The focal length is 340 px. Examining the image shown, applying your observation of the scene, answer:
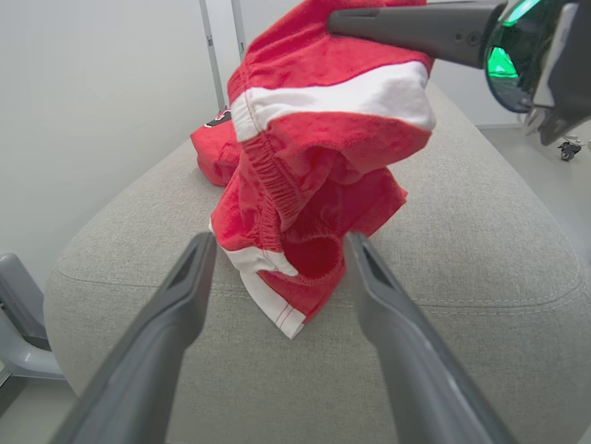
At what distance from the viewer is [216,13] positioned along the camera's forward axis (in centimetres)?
125.3

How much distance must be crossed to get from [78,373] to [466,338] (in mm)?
380

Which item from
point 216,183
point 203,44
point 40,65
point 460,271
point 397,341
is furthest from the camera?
point 203,44

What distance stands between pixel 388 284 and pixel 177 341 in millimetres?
51

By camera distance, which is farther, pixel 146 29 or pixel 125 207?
pixel 146 29

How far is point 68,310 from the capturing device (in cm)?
32.1

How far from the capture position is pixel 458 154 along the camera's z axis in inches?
15.49

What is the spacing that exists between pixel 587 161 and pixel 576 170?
0.09m

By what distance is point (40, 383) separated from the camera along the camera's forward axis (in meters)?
0.60

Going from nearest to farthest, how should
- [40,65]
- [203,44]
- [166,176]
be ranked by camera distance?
[166,176] → [40,65] → [203,44]

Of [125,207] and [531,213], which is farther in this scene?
[125,207]

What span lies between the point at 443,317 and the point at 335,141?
17.8cm

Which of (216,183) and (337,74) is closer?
(337,74)

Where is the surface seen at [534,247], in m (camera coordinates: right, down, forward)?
(0.193, 0.020, 0.267)

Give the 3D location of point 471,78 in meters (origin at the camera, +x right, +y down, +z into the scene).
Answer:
(0.629, -0.514, 1.175)

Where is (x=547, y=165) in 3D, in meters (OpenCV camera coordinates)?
(0.829, -0.187, 1.083)

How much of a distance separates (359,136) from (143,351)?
106mm

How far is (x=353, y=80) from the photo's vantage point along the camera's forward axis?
14.7 cm

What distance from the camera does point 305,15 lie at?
16.8cm

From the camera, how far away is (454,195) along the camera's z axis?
0.32 metres

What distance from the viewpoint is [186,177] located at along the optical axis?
0.42 metres

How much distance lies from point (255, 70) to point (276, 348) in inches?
8.19

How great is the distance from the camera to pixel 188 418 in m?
0.34
